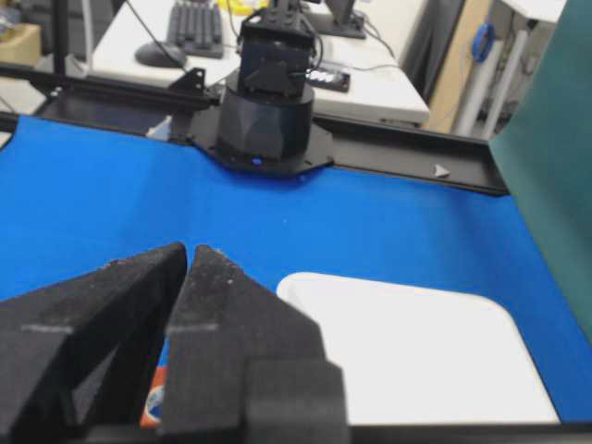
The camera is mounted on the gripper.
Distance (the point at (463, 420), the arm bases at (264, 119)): 43.1 cm.
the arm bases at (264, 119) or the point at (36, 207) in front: The point at (36, 207).
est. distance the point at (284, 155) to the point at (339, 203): 10.0 cm.
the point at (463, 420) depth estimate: 48.7 cm.
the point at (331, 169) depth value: 82.5 cm.
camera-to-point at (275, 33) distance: 71.9 cm.
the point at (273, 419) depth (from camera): 5.9 cm.
